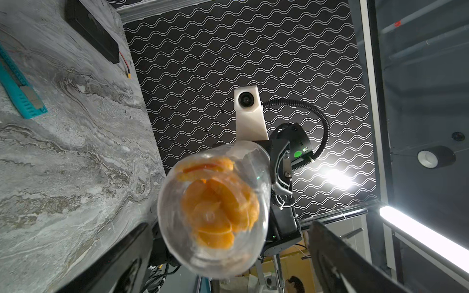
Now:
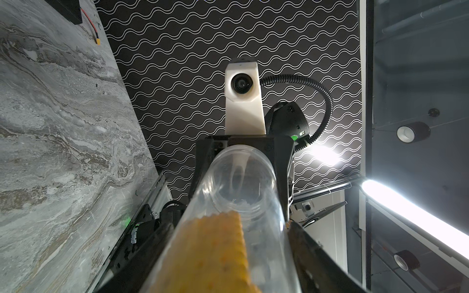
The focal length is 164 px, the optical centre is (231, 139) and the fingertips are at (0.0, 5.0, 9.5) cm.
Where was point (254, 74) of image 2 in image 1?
[254, 91]
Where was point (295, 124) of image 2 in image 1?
[299, 141]
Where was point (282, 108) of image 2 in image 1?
[287, 128]
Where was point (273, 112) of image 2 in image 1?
[278, 132]
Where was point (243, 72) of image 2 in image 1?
[247, 91]
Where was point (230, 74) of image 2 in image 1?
[237, 93]
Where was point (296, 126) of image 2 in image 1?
[299, 143]
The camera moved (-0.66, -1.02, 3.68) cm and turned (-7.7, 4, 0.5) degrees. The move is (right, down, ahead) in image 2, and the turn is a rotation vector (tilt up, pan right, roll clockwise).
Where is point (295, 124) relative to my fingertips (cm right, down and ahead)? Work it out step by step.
In image 1: (299, 141)
Lens distortion: small
Corrected for the turn = (299, 141) rotated by (7.7, -4, -0.5) degrees = (286, 119)
Shift in x = 286 - 295 = -9 px, too small to triangulate
Depth: about 25.3 cm
Right of the camera: about 9.9 cm
Down from the camera: about -2.1 cm
From the fingertips = (right, down, depth) - fingertips = (9.9, -2.1, 25.3) - (0.0, 5.0, 9.5) = (9.9, -7.1, 15.8) cm
If I closed now, would that point be between the fingertips? no
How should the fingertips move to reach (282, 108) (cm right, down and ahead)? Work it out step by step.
In image 1: (287, 128)
Lens distortion: small
Corrected for the turn = (287, 128) rotated by (7.7, -4, -0.5) degrees = (275, 106)
Shift in x = 275 - 282 = -7 px, too small to triangulate
Depth: about 26.3 cm
Right of the camera: about 8.3 cm
Down from the camera: about -4.6 cm
From the fingertips = (right, down, depth) - fingertips = (8.3, -4.6, 26.3) - (0.0, 5.0, 9.5) = (8.3, -9.6, 16.8) cm
If I closed now, would that point be between the fingertips? no
